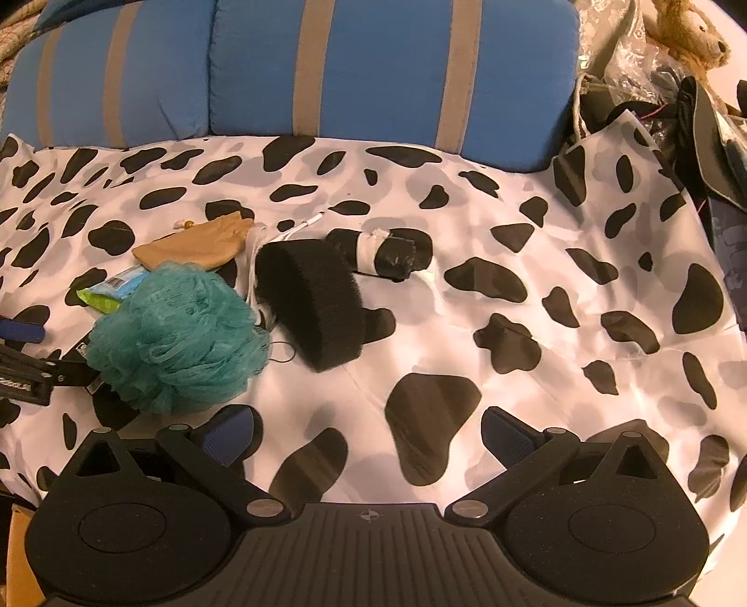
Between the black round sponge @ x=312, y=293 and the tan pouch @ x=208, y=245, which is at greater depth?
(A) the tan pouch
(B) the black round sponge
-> A
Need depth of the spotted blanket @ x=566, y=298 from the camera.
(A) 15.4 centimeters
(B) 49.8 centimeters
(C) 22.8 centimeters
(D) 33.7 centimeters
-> D
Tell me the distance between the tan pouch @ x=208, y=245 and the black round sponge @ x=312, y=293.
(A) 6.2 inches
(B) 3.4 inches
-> A
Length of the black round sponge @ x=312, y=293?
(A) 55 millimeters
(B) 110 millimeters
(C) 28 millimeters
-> B
